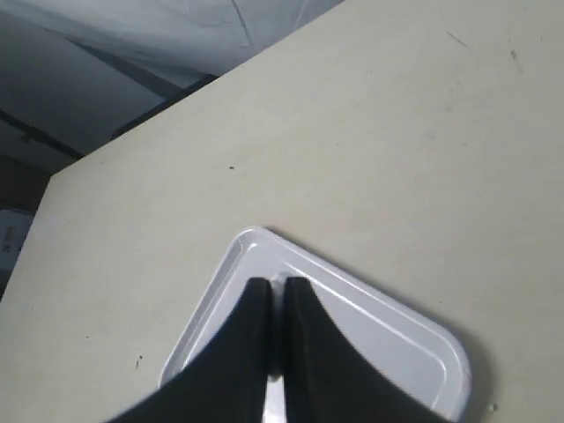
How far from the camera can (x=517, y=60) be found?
321 millimetres

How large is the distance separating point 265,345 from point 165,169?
1.898 feet

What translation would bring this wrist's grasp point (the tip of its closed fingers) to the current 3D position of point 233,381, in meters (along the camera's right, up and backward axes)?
(-0.007, 0.002, 0.050)

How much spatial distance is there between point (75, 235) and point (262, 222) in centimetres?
47.4

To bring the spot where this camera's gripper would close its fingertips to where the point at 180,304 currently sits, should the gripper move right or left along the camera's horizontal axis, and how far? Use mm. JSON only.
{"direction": "left", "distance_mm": 109}

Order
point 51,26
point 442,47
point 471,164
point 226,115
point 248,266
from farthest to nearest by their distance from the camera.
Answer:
1. point 51,26
2. point 226,115
3. point 248,266
4. point 442,47
5. point 471,164

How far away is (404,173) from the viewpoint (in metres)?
0.347

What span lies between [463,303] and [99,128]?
1.481 metres

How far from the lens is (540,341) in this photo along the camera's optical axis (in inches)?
9.49

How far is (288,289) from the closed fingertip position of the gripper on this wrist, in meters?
0.015

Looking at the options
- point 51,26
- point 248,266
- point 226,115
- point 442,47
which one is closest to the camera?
point 442,47

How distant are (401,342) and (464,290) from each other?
54mm

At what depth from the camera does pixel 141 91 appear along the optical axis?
127.9 cm

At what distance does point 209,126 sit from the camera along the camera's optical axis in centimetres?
60.2

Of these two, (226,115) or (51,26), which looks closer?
(226,115)

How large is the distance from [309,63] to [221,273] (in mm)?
255

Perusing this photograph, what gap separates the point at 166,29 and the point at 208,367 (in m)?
0.815

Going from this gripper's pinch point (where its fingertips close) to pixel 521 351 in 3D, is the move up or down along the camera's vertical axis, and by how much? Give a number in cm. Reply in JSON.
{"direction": "down", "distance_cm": 5.7}

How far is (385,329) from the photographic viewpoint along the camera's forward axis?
30.0 centimetres

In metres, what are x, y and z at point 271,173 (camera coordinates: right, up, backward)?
(-0.009, 0.021, -0.464)

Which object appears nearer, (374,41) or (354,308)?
(354,308)

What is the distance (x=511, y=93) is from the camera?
1.029 ft

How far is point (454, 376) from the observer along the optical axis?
25.7 cm

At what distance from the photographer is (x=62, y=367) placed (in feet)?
1.961

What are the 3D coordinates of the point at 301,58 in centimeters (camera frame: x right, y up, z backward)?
(2.5, 15.9, -51.5)

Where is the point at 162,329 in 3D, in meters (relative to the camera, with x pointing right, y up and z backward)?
(-0.130, -0.149, -0.480)

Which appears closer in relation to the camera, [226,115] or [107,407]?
[107,407]
